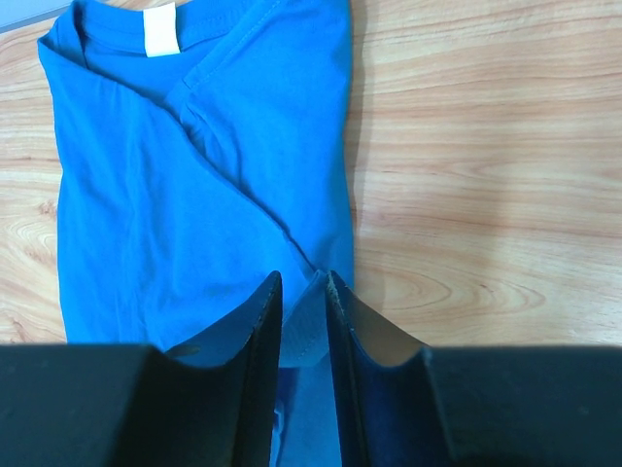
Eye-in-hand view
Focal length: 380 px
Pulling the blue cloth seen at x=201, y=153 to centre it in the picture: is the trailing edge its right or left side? left
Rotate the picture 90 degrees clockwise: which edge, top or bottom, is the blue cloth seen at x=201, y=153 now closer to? top
